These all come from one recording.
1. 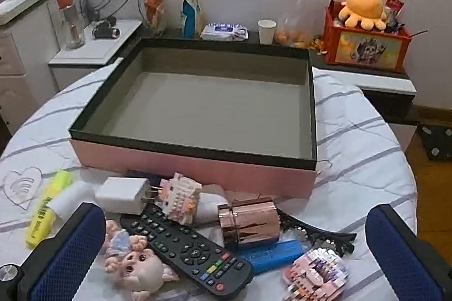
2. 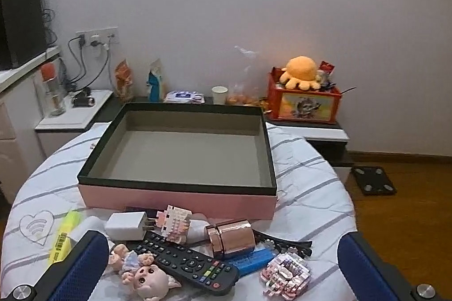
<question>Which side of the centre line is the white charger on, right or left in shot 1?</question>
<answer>left</answer>
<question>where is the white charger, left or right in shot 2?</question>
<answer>left</answer>
